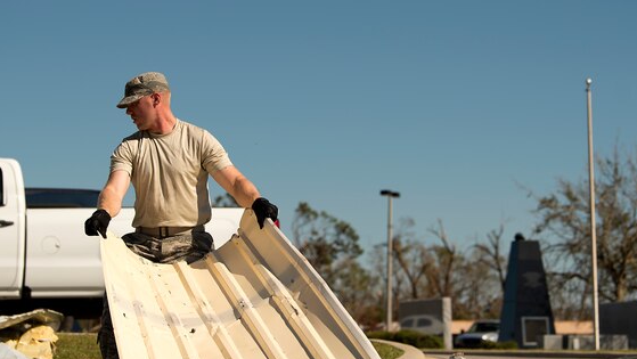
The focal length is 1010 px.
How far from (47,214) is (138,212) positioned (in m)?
6.22

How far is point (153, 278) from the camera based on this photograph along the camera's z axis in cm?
577

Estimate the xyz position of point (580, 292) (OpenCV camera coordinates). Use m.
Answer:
(11.14, 4.79, 43.10)

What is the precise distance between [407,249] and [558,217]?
17.7m

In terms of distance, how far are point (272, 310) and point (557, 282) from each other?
38.5 metres

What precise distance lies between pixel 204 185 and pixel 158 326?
1228mm

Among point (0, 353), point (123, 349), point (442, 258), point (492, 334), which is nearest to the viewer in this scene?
point (123, 349)

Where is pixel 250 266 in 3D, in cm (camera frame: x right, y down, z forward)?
(-40, 50, 587)

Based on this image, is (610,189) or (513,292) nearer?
(513,292)

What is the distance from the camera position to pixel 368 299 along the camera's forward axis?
5711 centimetres

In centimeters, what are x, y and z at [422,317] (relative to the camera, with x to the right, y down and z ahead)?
(364, 484, 3557)

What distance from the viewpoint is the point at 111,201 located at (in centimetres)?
588

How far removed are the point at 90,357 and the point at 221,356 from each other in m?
4.53

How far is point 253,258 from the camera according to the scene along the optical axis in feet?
19.4

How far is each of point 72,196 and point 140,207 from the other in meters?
6.63

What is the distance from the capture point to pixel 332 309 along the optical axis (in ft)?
17.0

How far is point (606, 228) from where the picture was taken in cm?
4127

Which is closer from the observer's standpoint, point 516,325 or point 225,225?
point 225,225

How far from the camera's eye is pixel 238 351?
17.3ft

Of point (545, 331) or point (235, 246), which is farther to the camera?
point (545, 331)

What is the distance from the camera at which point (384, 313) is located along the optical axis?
55.8 m

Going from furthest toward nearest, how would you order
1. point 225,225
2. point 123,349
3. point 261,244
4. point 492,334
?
1. point 492,334
2. point 225,225
3. point 261,244
4. point 123,349

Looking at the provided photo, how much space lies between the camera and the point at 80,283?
1200 cm
